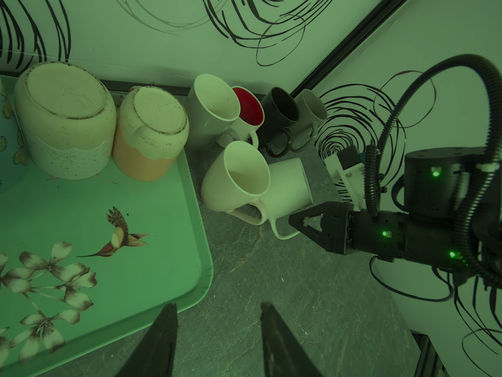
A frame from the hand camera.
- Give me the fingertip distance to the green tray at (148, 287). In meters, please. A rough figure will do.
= 0.20
